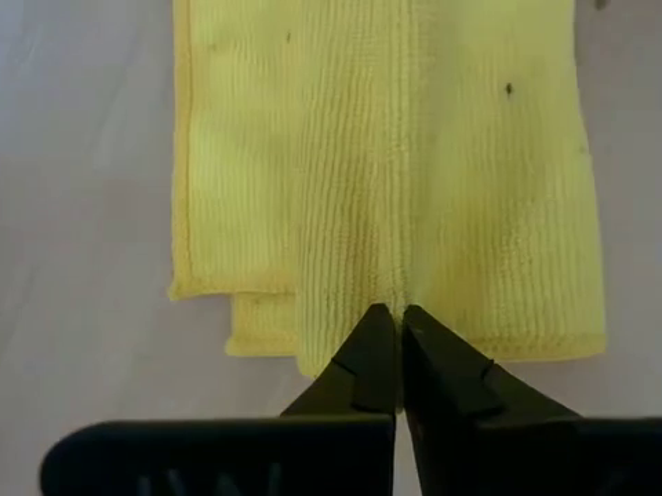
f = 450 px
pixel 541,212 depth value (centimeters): 10.6
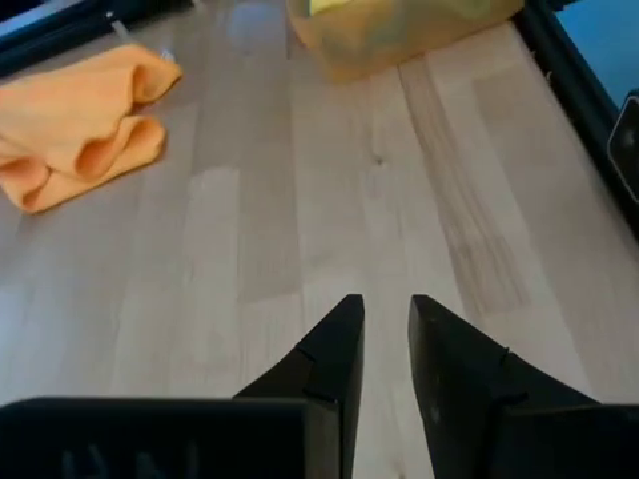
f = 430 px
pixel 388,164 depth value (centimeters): 30.4
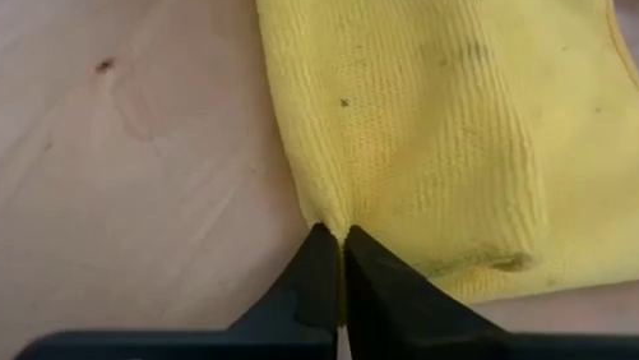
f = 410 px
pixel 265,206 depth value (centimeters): 10.4
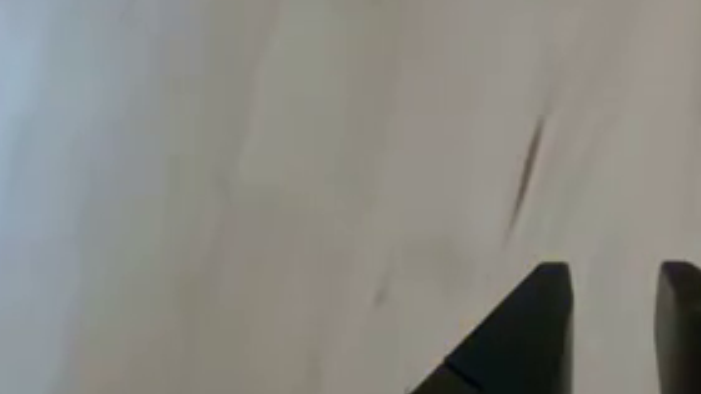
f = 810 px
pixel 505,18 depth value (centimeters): 22.6
